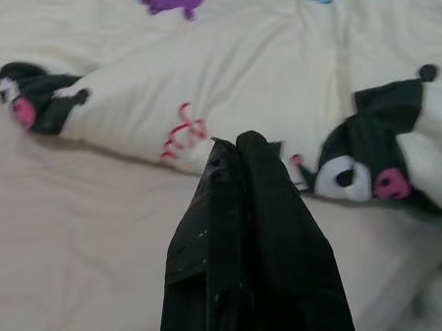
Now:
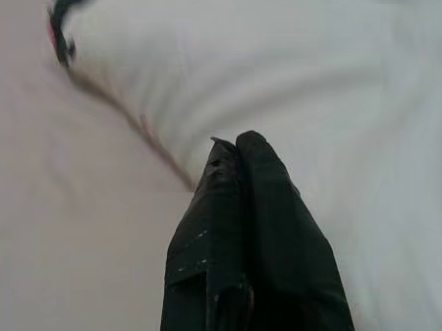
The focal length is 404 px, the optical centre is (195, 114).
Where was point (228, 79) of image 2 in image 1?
hidden
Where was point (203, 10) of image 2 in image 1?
[180, 104]
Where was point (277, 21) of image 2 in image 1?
[238, 107]
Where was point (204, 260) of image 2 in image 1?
on the gripper
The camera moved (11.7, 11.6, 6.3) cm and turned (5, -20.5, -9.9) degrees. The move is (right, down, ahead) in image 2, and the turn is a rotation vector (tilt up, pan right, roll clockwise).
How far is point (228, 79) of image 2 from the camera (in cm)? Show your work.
In image 1: hidden, so can't triangulate
Estimated depth: about 29.3 cm
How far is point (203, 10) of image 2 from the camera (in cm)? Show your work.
In image 1: (180, 104)
Lens distortion: small
Corrected for the turn = (180, 104) rotated by (-5, 20.5, 9.9) degrees = (328, 150)
Parallax in y = 150 - 10 = 140 px
Pixels from centre = 150 - 114 = 36 px
Depth = (focal length * move down - pixels from centre * move ahead) / parallax = (404 * 11.6 - 36 * 6.3) / 140 = (4686.4 - 226.8) / 140 = 4459.6 / 140 = 31.9 cm
